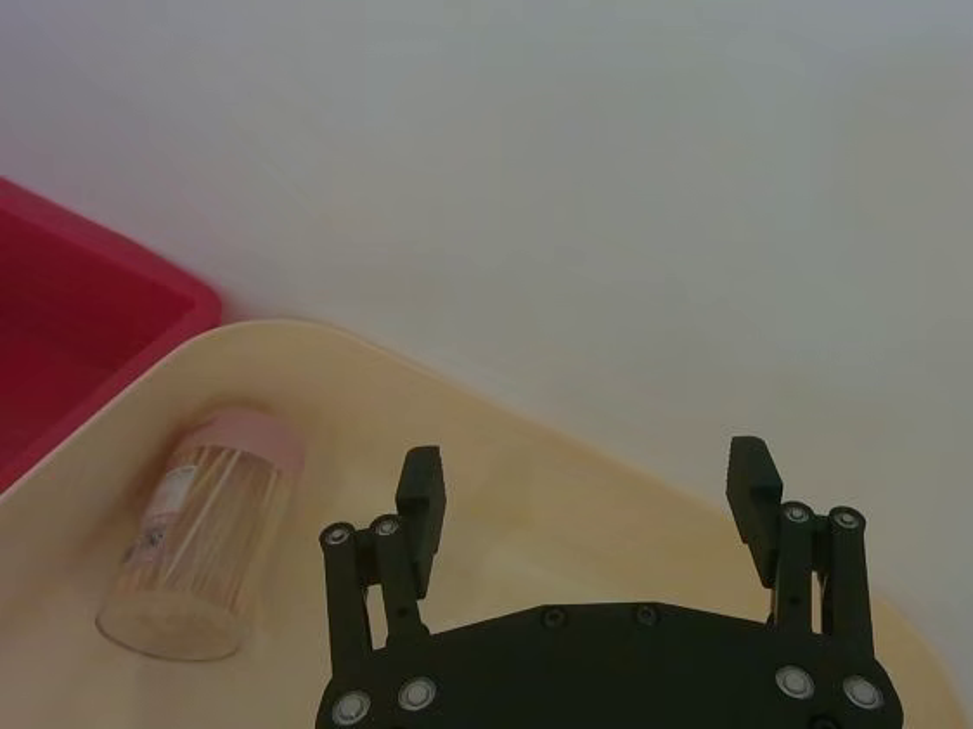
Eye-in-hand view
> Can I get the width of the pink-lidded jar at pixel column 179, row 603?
4.3 cm
